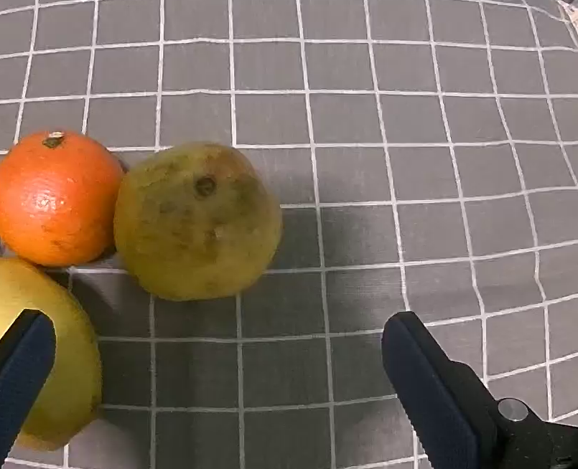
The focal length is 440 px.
pixel (390,90) distance from viewpoint	9.4 inches.
direct distance pixel (365,156)–pixel (390,90)	1.8 inches.
pixel (447,163) z-depth	9.2 inches.
pixel (413,283) camera depth	8.4 inches.
pixel (301,88) depth from viewpoint	9.2 inches.
